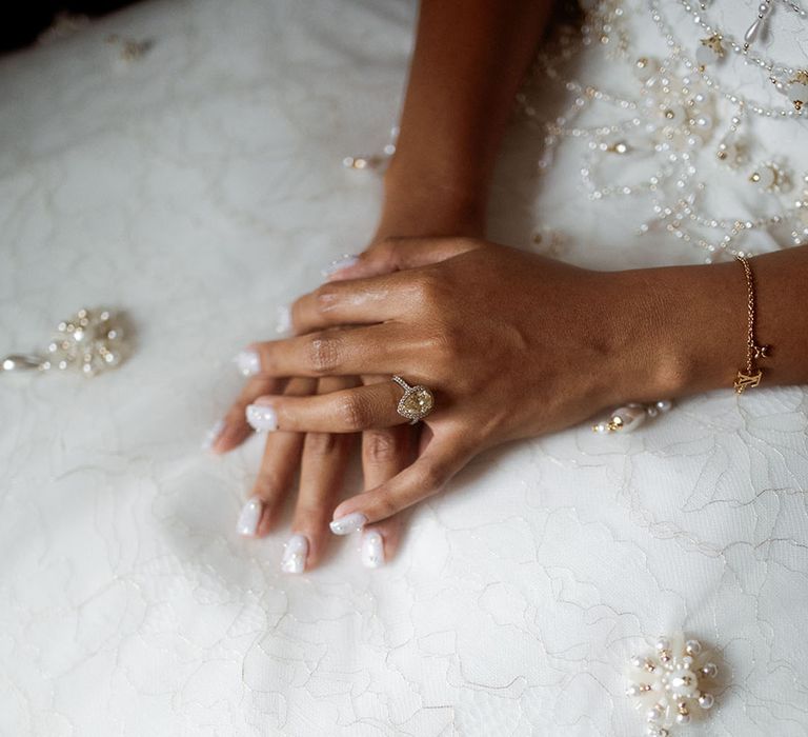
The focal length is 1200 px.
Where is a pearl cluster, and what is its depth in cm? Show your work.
Position in the image: (671, 683)
Edge pixels: (650, 735), (689, 639)
Span in pixels = √((689 − 650)² + (735 − 639)²) = 104 px
Physical span ≈ 4.0 cm
Distance = focal length × physical span ÷ span in pixels = 1200 × 4.0 ÷ 104 = 46.2 cm
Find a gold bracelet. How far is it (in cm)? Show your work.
Position in the image: (750, 341)
Edge pixels: (745, 257), (751, 386)
Span in pixels = √((751 − 745)² + (386 − 257)²) = 129 px
Physical span ≈ 5.7 cm
Distance = focal length × physical span ÷ span in pixels = 1200 × 5.7 ÷ 129 = 53.0 cm
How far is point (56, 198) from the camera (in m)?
0.617
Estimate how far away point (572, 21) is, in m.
0.648
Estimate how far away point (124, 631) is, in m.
0.494
